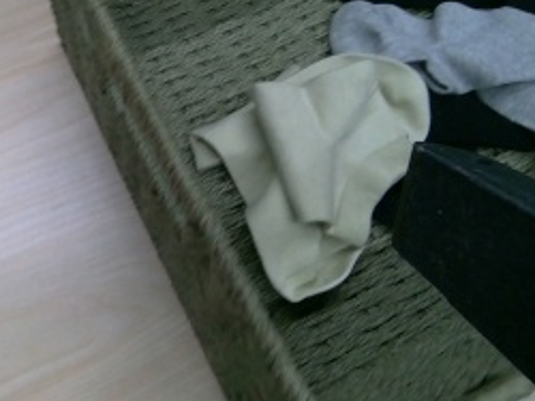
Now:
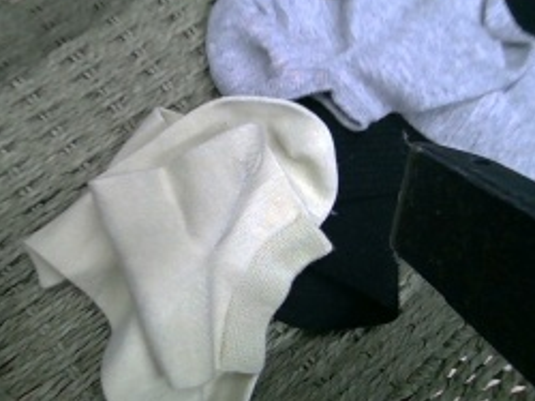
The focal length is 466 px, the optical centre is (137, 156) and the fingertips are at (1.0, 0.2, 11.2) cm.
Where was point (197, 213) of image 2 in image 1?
[327, 113]
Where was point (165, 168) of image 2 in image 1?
[305, 88]
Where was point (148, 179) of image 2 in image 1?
[294, 88]
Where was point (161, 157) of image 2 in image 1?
[301, 83]
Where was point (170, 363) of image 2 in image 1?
[304, 203]
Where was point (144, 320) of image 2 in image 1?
[286, 173]
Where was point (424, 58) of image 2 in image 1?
[498, 53]
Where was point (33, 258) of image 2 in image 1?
[195, 148]
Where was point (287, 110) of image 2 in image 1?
[393, 66]
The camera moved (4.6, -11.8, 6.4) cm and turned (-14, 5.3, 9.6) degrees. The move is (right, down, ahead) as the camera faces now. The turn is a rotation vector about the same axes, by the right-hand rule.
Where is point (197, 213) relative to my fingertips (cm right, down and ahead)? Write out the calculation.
In image 1: (327, 113)
Lens distortion: small
Corrected for the turn = (327, 113) rotated by (14, -5.3, -9.6) degrees = (269, -32)
Shift in y = -32 - 213 = -245 px
Pixels from centre = -32 - 156 = -188 px
Depth = (focal length * move down - pixels from centre * move ahead) / shift = (466 * (-11.8) - (-188) * 6.4) / (-245) = (-5498.8 - (-1203.2)) / (-245) = -4295.6 / (-245) = 17.5 cm
Right of the camera = (x - centre x) * depth / focal length = (197 - 137) * 17.5 / 466 = 2.3 cm
Down from the camera = (y - centre y) * depth / focal length = (213 - 156) * 17.5 / 466 = 2.1 cm
Offset = (right, down, depth) - fingertips = (2.3, 2.1, 17.5) - (1.0, 0.2, 11.2) = (1.3, 1.9, 6.3) cm
Between the fingers? no
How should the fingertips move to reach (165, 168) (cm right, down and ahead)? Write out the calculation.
In image 1: (305, 88)
Lens distortion: small
Corrected for the turn = (305, 88) rotated by (14, -5.3, -9.6) degrees = (244, -57)
Shift in y = -57 - 168 = -225 px
Pixels from centre = -57 - 156 = -213 px
Depth = (focal length * move down - pixels from centre * move ahead) / shift = (466 * (-11.8) - (-213) * 6.4) / (-225) = (-5498.8 - (-1363.2)) / (-225) = -4135.6 / (-225) = 18.4 cm
Right of the camera = (x - centre x) * depth / focal length = (165 - 137) * 18.4 / 466 = 1.1 cm
Down from the camera = (y - centre y) * depth / focal length = (168 - 156) * 18.4 / 466 = 0.5 cm
Offset = (right, down, depth) - fingertips = (1.1, 0.5, 18.4) - (1.0, 0.2, 11.2) = (0.1, 0.3, 7.2) cm
Between the fingers? no
